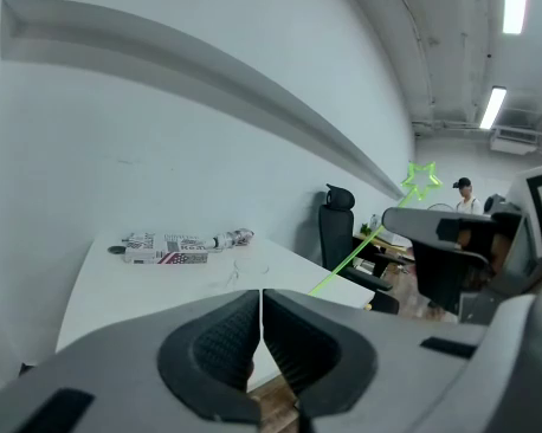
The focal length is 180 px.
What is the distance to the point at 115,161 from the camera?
1.516 feet

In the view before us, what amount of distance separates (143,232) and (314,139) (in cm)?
112.8

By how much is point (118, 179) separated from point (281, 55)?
851 mm

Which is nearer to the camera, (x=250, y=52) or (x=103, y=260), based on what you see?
(x=103, y=260)

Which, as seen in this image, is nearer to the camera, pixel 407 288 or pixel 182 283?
pixel 182 283

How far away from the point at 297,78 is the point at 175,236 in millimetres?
906

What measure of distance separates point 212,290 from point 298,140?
0.95 meters

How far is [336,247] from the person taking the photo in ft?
4.00

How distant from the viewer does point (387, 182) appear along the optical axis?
2488 mm

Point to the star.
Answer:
(420, 180)

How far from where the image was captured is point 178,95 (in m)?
0.54

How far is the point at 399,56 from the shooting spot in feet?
5.41

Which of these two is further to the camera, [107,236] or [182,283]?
[107,236]

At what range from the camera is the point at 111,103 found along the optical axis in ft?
1.30

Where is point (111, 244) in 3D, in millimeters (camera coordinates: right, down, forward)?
(-546, 110, 486)

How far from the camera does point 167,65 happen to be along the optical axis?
473mm

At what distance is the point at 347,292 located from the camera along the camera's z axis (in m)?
0.56

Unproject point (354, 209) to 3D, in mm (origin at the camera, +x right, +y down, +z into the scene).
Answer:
(911, -60, 1872)
